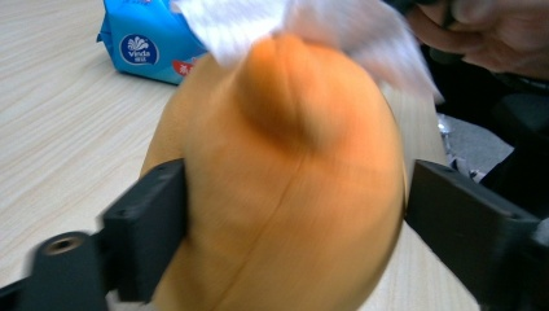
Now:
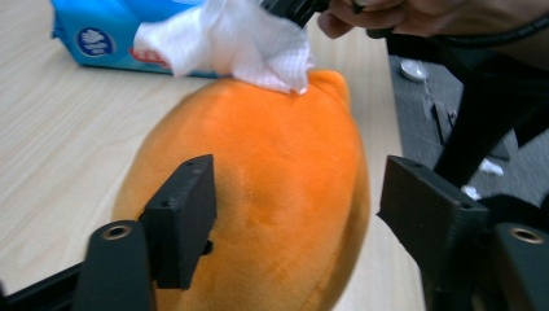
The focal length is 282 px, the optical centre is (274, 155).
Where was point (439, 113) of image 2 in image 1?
[460, 169]
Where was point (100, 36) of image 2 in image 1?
[145, 45]
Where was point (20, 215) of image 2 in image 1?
[20, 227]
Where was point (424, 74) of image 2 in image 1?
[446, 129]
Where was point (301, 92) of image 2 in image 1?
moved
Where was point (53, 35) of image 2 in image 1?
[98, 39]
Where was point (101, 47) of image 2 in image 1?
[144, 55]
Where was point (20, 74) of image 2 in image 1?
[56, 72]
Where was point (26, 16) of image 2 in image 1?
[75, 19]
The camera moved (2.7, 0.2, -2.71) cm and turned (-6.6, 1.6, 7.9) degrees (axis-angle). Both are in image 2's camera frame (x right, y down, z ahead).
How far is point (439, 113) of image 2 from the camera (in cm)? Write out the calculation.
In image 1: (460, 169)
Lens distortion: small
Without the rotation = (460, 169) rotated by (6.6, -1.6, -7.9) degrees = (448, 112)
Parallax in x = 448 − 439 = 9 px, too small to triangulate
Depth ≈ 135.1 cm
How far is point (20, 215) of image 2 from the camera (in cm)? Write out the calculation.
In image 1: (20, 227)
Lens distortion: small
Without the rotation = (20, 227) rotated by (6.6, -1.6, -7.9) degrees = (23, 229)
Parallax in y = 229 − 215 = 14 px
Pixels from centre = 229 − 155 = 74 px
Depth = (focal length × move down − pixels from centre × move ahead) / parallax = (282 × 0.2 − 74 × (-2.71)) / 14 = (56.4 − (-200.54)) / 14 = 256.94 / 14 = 18.4 cm
